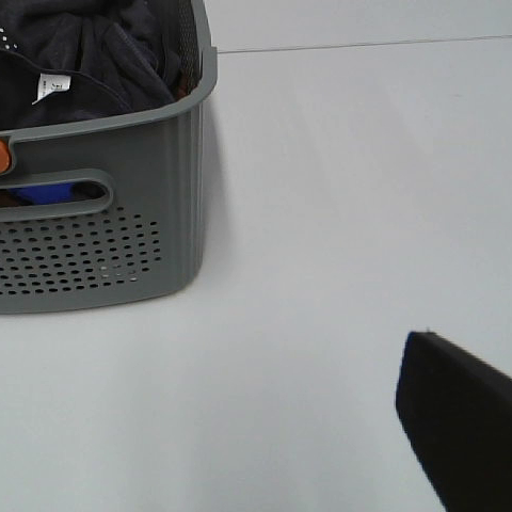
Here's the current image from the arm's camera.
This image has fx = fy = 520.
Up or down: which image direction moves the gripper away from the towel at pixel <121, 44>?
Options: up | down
down

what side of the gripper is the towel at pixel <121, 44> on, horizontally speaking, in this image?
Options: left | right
left

